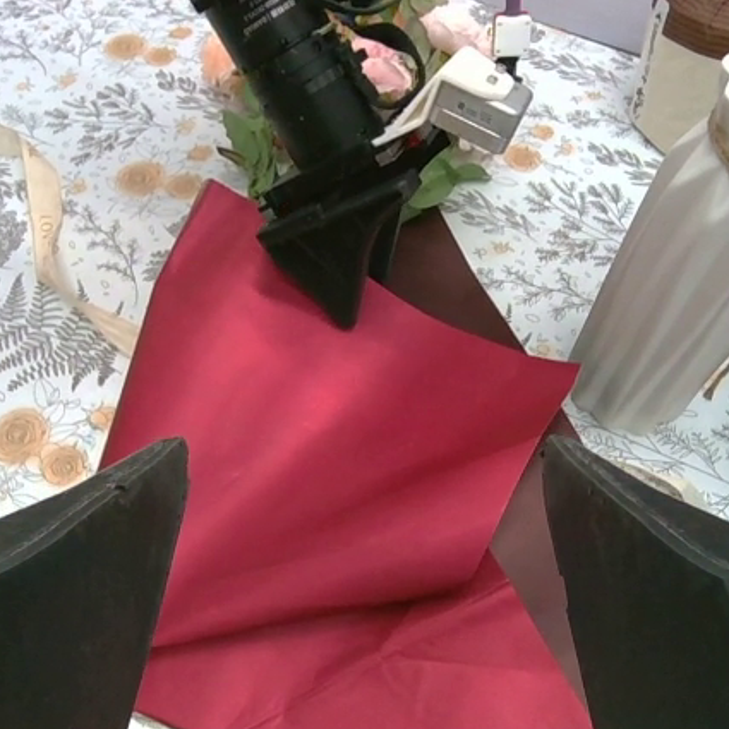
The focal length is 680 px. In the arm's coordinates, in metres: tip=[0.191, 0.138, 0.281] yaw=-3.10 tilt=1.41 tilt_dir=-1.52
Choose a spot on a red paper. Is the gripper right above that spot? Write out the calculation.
Red paper: at (343, 623)
Spot straight below the gripper: (379, 634)
Gap right in the image ~ -0.020 m
Gap up in the image ~ 0.007 m
Image right, in the arm's axes = (cos(yaw), sin(yaw)) = (cos(-3.10), sin(-3.10)) = (-0.999, -0.042)
Image up, in the arm's axes = (-sin(yaw), cos(yaw)) = (0.042, -0.999)
Move = gap right * image right + gap up * image up = -0.020 * (-0.999, -0.042) + 0.007 * (0.042, -0.999) = (0.020, -0.006) m
Goal = tip + move = (0.191, 0.138) + (0.020, -0.006) = (0.211, 0.132) m
Length of the move = sqrt(0.020**2 + (-0.006)**2) = 0.021 m
Lined up (within 0.02 m)? 0.021 >= 0.02, so no
